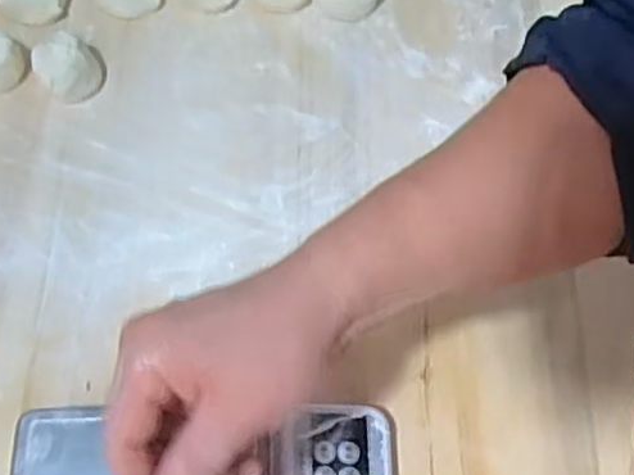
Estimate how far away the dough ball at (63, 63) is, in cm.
57.8
